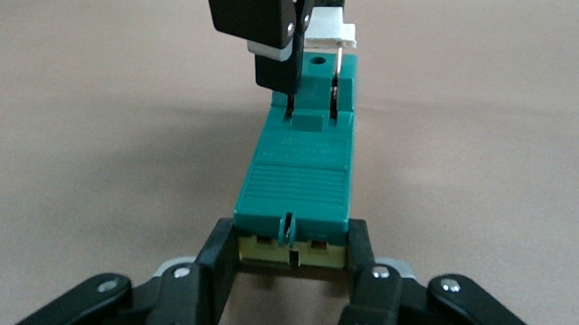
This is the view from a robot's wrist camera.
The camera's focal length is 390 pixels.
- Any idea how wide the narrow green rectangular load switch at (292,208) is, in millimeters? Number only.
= 42
